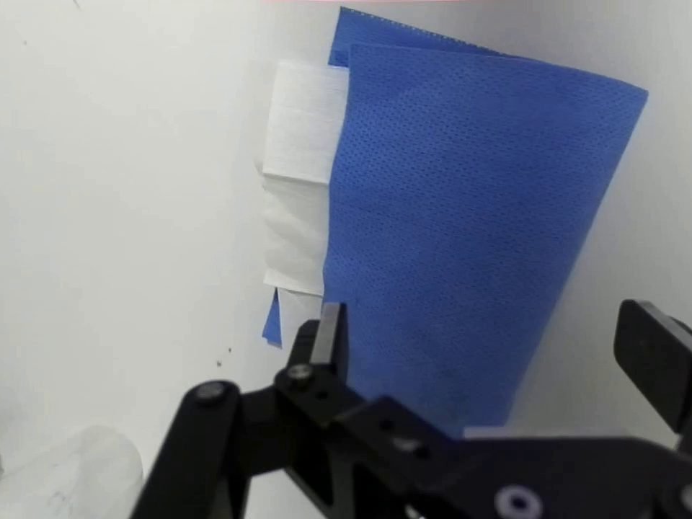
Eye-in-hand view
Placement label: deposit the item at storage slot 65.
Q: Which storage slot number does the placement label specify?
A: The label specifies storage slot 65.
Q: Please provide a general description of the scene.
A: A piece of blue, textured fabric-like material lies on a white surface, with white material showing along its left side. Black parts of a gripper extend into view from the bottom and right edges. A pale, translucent item is partly visible in the lower left corner.
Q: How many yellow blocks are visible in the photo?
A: None
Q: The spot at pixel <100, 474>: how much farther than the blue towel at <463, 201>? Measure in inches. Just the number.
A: 6.9
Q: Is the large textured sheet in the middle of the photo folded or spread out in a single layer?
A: Folded
